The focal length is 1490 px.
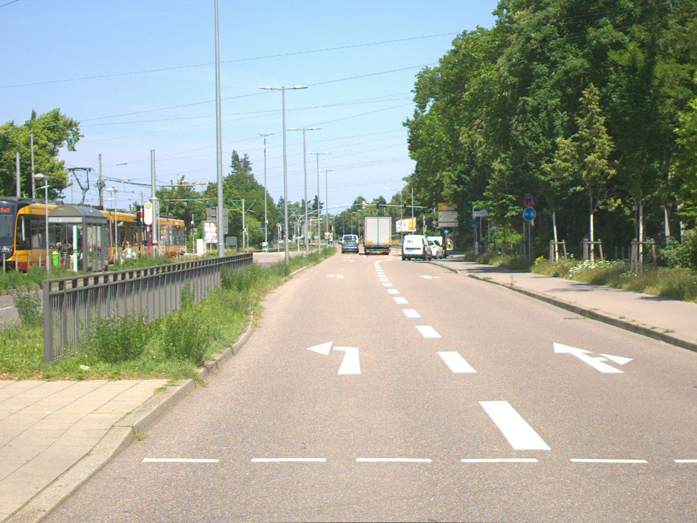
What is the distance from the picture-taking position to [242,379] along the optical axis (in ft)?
51.8

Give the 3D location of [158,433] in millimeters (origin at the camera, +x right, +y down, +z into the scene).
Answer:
(-1437, 1293, 11304)

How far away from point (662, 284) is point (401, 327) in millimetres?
13461

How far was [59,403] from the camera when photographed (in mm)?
12569

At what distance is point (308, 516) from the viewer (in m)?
8.07

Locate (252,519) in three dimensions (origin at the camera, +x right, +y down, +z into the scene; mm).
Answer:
(-510, 1353, 7905)

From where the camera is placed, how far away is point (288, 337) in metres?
22.2

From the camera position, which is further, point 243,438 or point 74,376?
point 74,376

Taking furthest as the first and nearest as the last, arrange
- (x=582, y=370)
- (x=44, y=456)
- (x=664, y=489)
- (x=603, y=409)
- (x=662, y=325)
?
1. (x=662, y=325)
2. (x=582, y=370)
3. (x=603, y=409)
4. (x=44, y=456)
5. (x=664, y=489)

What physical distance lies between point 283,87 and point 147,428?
6074 centimetres

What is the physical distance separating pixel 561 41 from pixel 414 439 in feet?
166

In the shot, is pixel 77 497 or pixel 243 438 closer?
pixel 77 497

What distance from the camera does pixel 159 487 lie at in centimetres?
890

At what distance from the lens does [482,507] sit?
8362 mm

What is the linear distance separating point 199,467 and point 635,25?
53.3 meters

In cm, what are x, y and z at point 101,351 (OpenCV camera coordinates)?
(-277, 101, 1681)

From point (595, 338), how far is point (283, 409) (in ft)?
33.5

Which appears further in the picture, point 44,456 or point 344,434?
point 344,434

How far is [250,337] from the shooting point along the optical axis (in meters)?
20.7

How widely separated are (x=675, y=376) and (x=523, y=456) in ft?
21.0

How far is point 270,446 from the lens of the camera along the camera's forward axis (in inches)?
424

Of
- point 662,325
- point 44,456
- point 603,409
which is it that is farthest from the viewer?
point 662,325

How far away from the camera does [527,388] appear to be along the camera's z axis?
1503cm
